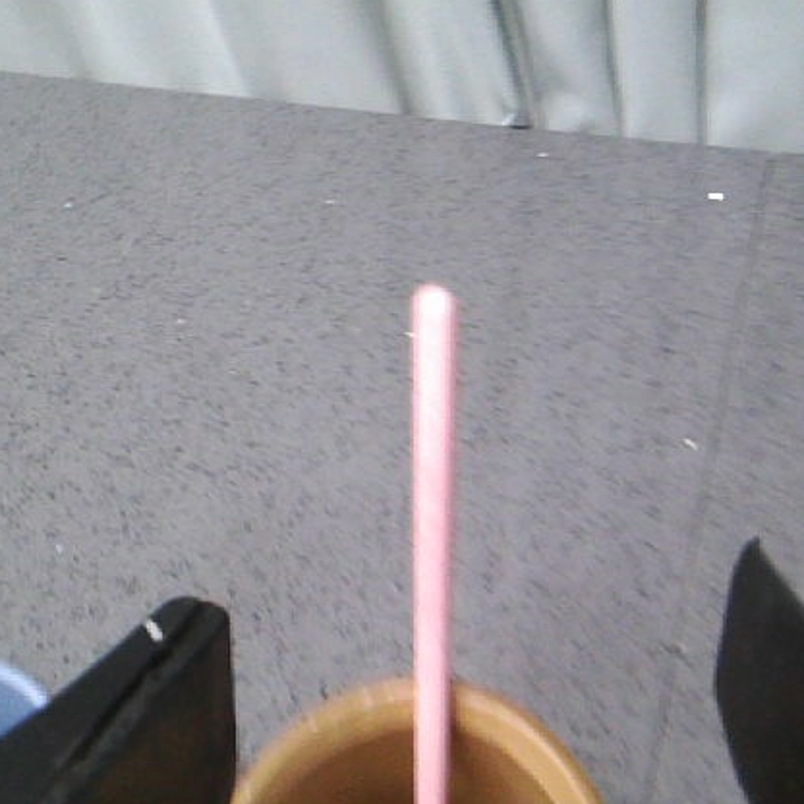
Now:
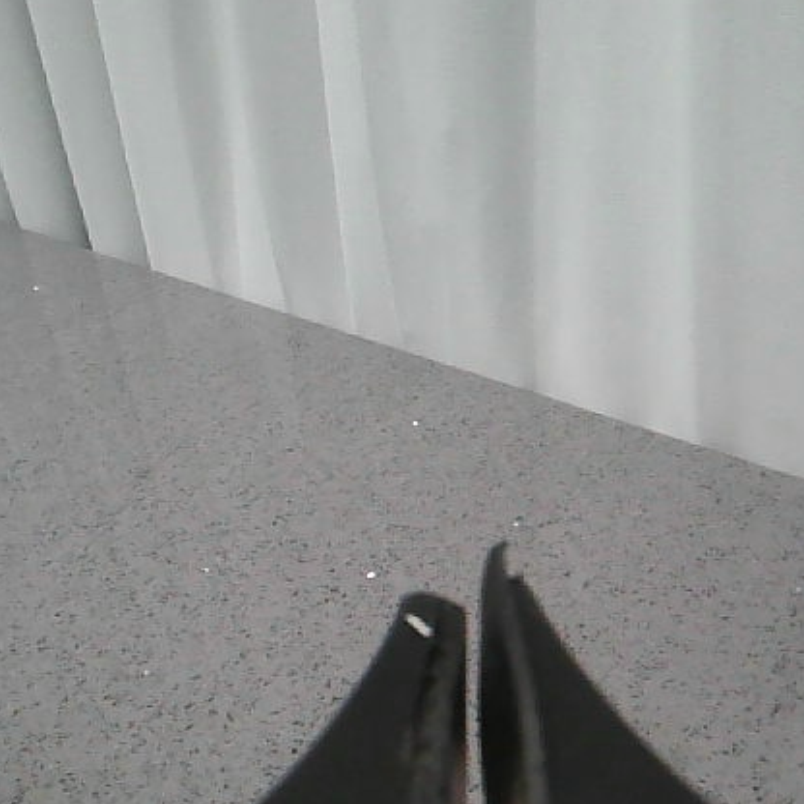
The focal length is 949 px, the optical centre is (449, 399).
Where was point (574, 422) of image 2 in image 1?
[132, 98]
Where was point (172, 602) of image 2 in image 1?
out of view
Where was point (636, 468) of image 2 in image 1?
[191, 129]
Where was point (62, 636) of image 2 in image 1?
out of view
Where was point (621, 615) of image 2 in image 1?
[170, 259]
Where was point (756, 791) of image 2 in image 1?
[277, 365]
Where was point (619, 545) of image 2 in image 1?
[171, 201]
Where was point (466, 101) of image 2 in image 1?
out of view
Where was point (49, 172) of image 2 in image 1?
out of view
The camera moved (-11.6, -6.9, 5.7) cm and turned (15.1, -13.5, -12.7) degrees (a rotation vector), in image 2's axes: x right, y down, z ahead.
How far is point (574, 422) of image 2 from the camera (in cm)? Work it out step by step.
Match in image 1: (132, 98)
Lens distortion: small
With the camera's turn undone = (132, 98) rotated by (-15.1, 13.5, 12.7) degrees = (415, 331)
Shift in x = 415 - 574 = -159 px
Pixels from centre = 415 - 449 = -34 px
Depth = (focal length × move right - pixels from centre × move ahead) / shift = (949 × (-11.6) - (-34) × 5.7) / (-159) = (-11008.4 - (-193.8)) / (-159) = -10814.6 / (-159) = 68.0 cm
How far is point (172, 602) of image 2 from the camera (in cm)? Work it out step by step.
Match in image 1: out of view, so can't triangulate
Depth by eye ≈ 54.8 cm
